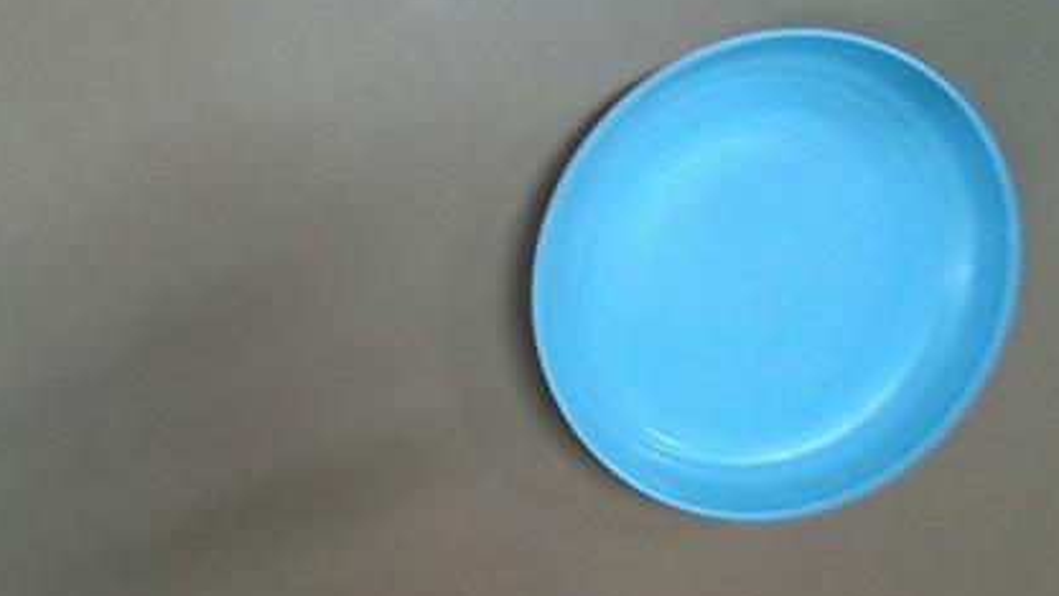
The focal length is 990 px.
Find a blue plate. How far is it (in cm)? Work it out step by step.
Pixel: (782, 243)
Endpoints: (776, 31), (776, 515)
Apparent span = 515 − 31 = 484 px
True span ≈ 19.5 cm
Distance = focal length × true span / apparent span = 990 × 19.5 / 484 = 39.9 cm
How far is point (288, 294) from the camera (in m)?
0.40
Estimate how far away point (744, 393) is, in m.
0.42
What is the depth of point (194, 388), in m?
0.40
